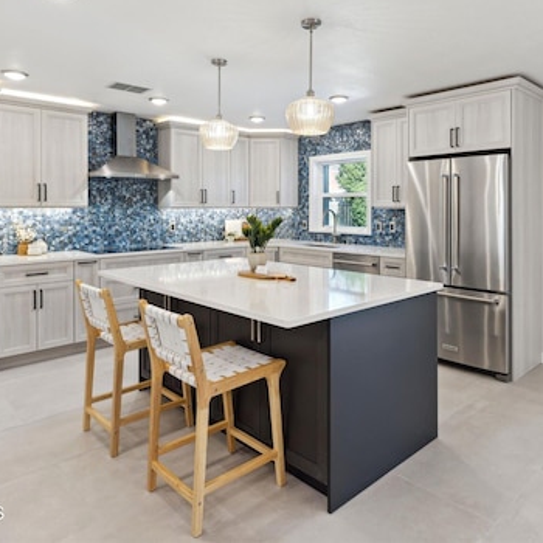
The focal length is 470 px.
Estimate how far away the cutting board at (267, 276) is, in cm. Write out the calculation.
Edges: (238, 273), (296, 278)
Physical size ≈ 37.4 cm
Size in pixels = sqrt((296 - 238)^2 + (278 - 273)^2) = 58 px
Depth = focal length * physical size / size in pixels = 470 * 37.4 / 58 = 303.1 cm
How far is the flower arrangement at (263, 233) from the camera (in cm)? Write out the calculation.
Edges: (242, 223), (282, 223)
Physical size ≈ 27.2 cm
Size in pixels = 282 - 242 = 40 px
Depth = focal length * physical size / size in pixels = 470 * 27.2 / 40 = 319.6 cm
